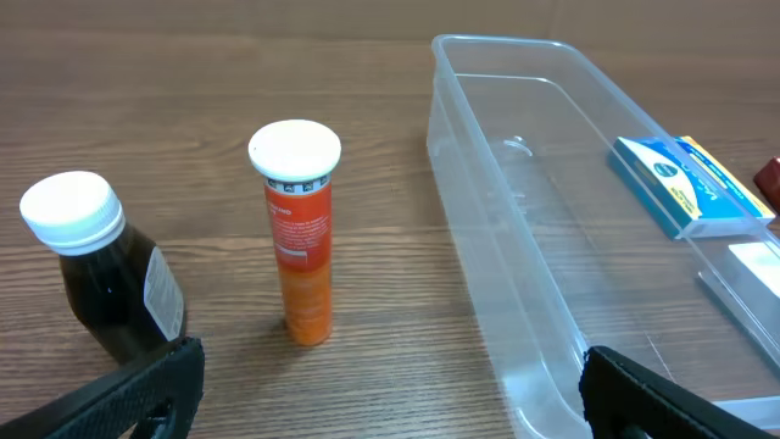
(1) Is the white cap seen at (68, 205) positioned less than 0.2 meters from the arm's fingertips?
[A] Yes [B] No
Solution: [A]
